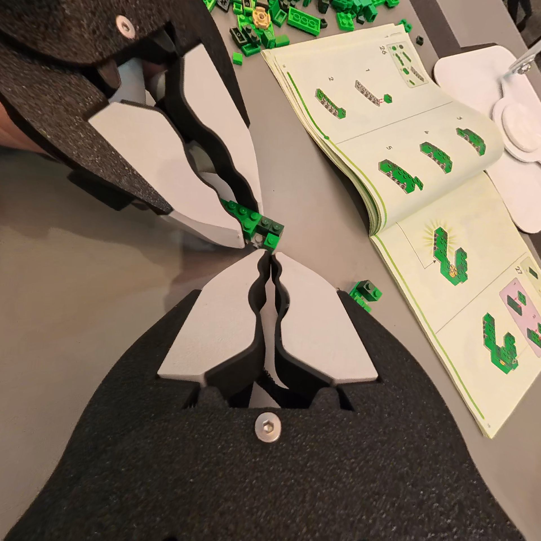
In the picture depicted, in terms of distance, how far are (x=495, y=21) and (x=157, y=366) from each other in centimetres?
56.3

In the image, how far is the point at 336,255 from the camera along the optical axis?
0.189 meters

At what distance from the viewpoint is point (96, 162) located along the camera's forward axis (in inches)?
3.21

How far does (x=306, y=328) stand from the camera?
7.8 cm

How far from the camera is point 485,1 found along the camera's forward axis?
0.316m

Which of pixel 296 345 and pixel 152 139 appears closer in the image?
pixel 296 345

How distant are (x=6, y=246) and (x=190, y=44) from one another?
0.493ft

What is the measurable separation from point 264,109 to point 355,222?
125 millimetres

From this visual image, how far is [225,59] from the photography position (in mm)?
113

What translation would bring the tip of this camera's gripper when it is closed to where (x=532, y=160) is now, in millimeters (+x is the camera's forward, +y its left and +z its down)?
(124, -309, -120)

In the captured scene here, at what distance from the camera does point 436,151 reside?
0.203 m

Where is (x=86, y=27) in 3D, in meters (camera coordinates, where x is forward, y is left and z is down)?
(0.072, 0.059, -0.077)

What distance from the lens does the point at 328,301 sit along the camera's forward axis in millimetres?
90

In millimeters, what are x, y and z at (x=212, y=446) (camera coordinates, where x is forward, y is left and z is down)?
(46, 12, 36)

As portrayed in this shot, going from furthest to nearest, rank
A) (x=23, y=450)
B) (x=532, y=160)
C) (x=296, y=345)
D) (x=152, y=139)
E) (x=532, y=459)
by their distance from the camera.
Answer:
(x=532, y=160) > (x=532, y=459) > (x=23, y=450) > (x=152, y=139) > (x=296, y=345)

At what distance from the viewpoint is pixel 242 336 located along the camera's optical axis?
0.075 metres

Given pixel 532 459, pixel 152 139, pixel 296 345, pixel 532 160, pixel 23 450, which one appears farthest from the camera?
pixel 532 160

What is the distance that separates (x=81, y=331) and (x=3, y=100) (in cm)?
11.5

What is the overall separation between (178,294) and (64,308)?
6.4 cm

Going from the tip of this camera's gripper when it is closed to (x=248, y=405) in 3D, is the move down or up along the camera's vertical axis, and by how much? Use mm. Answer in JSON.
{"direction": "down", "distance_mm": 100}

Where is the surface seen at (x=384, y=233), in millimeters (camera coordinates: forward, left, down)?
(202, -101, -33)

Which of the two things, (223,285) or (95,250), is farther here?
(95,250)

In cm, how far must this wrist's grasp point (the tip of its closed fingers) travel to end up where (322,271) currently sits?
5.8

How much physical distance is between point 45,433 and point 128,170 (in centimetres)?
14.8

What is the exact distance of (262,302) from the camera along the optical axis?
10.9 centimetres

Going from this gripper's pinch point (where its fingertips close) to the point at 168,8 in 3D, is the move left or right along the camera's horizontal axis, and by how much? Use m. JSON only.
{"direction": "left", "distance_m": 0.040}

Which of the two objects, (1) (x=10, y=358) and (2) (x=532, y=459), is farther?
(2) (x=532, y=459)
